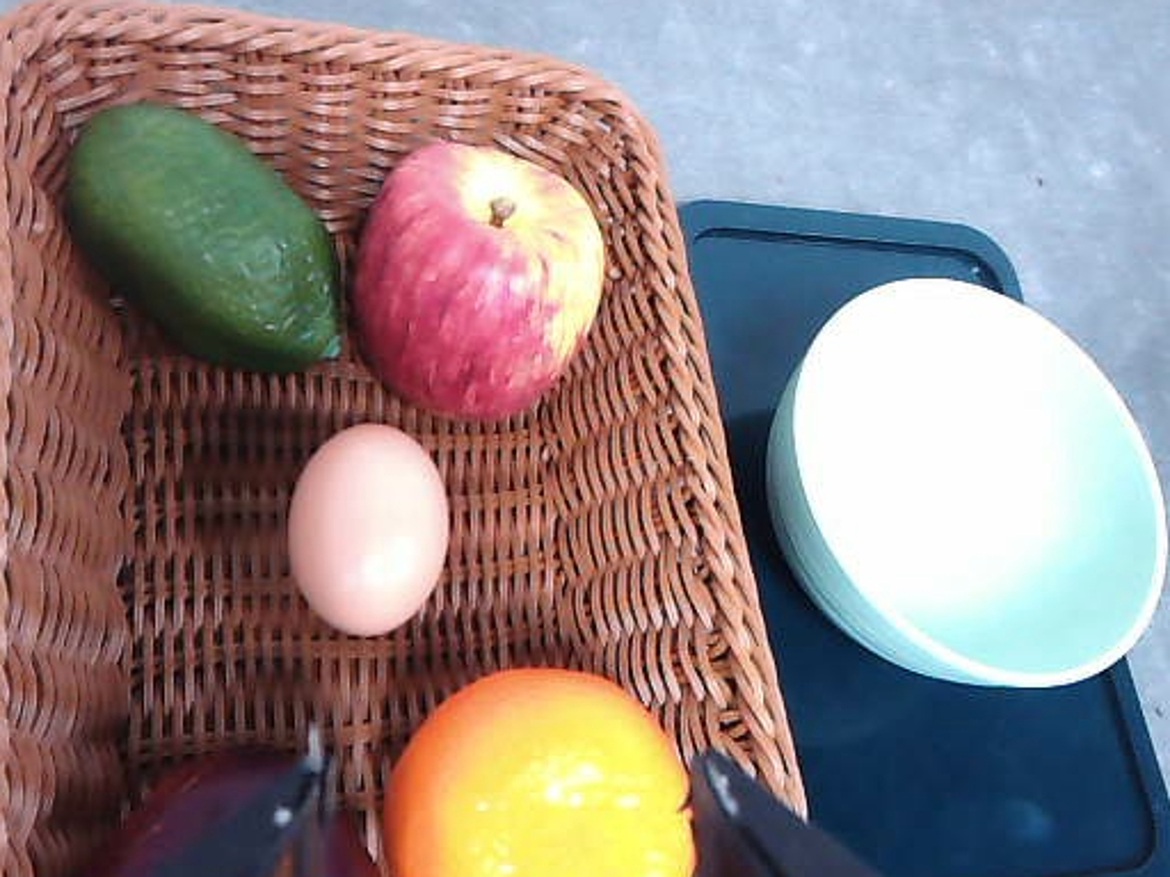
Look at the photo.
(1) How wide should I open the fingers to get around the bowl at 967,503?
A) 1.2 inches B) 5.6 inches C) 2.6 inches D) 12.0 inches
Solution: B
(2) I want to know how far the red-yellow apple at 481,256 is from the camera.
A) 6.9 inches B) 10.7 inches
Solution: B
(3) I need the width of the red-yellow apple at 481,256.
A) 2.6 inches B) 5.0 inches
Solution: A
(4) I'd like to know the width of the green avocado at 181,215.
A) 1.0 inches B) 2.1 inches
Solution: B
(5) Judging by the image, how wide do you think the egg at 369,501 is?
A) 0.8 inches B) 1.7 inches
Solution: B
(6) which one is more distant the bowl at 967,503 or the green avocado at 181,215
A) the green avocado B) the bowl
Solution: B
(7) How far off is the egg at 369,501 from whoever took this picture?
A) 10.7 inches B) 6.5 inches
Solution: A
